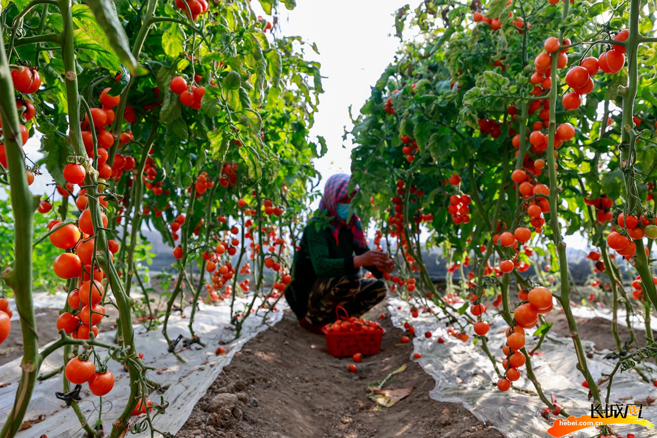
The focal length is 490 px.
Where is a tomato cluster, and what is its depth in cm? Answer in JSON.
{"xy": [518, 331], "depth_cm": 127.4}
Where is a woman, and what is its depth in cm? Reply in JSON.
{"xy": [335, 263], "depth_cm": 283.3}
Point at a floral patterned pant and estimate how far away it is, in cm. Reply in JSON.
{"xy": [343, 297], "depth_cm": 296.7}
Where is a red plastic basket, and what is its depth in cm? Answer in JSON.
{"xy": [352, 340], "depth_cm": 266.3}
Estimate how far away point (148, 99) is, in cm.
148.7
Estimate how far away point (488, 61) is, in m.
1.78
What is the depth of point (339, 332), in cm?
264.1
